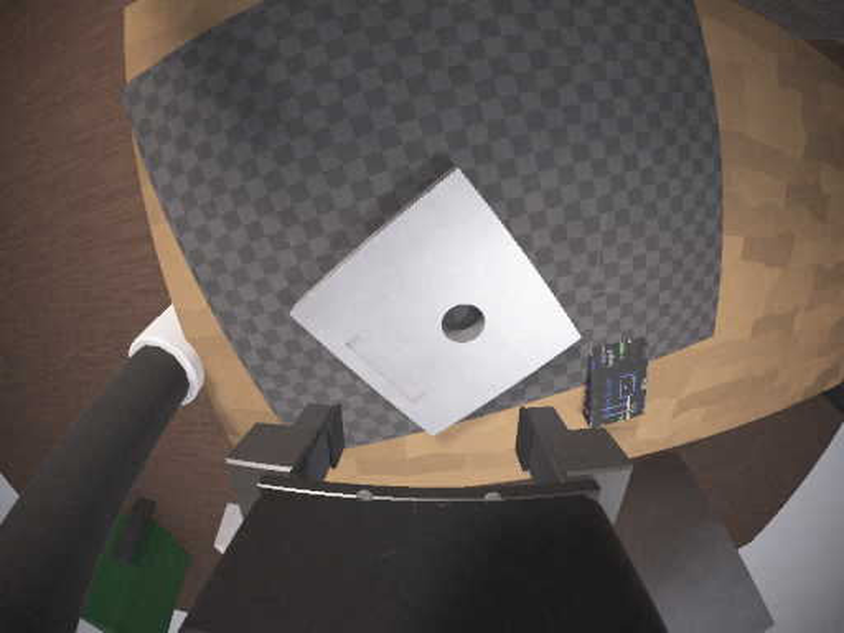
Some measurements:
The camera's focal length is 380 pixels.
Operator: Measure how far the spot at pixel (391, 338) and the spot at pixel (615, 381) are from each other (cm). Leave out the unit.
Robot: 24.7
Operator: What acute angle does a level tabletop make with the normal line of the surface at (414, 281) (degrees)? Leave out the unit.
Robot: 90
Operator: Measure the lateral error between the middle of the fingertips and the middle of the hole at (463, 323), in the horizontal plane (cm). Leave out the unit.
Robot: 5.8
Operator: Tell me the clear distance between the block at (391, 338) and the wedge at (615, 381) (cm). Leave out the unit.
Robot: 3.7
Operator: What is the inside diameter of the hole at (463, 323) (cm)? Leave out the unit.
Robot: 3.7
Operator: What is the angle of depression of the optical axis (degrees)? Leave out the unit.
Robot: 62
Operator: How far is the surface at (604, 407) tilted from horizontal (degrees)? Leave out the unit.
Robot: 15
